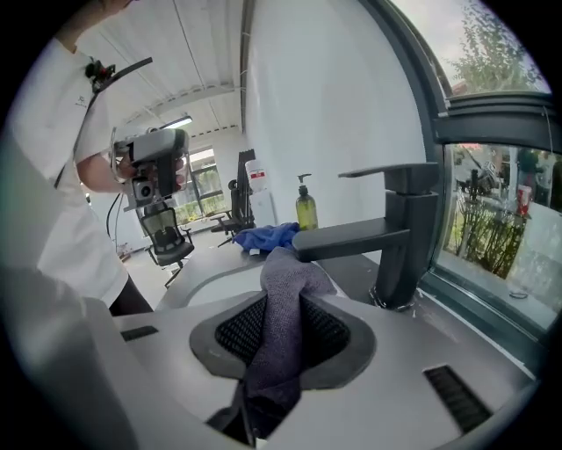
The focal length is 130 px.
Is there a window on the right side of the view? Yes, there's a dark-framed window on the right.
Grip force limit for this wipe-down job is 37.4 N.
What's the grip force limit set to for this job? 37.4 N
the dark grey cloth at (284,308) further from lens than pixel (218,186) no
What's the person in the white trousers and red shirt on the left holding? The shirt is white, not red, and the person has a grey and black device in hand.
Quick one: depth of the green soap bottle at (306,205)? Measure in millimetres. The depth is 378 millimetres.
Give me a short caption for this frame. Gripper holding a cloth by a sink
